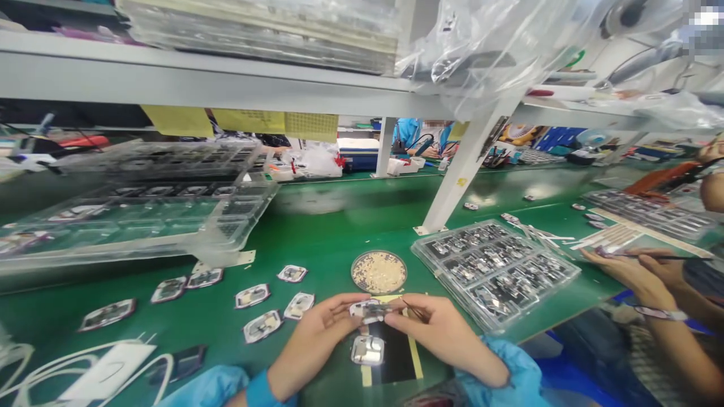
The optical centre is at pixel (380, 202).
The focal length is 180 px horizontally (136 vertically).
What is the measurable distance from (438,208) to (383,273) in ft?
0.75

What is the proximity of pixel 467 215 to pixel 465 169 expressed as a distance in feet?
1.16

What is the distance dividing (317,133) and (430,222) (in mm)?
518

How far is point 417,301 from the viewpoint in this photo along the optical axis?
248 mm

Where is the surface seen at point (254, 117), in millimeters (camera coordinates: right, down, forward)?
(-364, -326, 509)

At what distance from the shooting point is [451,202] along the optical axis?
0.41 meters

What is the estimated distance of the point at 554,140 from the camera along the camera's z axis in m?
4.30

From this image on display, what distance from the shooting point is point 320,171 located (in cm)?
72.9

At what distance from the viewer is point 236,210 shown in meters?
0.33

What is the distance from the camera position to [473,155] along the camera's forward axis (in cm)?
31.9

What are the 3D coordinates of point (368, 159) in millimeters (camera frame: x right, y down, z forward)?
(-55, -268, 835)

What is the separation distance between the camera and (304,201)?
2.094 ft

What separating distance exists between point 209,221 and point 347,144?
26.96 inches

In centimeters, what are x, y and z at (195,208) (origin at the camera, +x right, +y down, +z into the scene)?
(-33.7, 1.5, 31.9)

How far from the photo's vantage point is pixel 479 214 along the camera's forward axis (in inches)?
25.19

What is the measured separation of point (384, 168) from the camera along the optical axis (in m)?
0.78
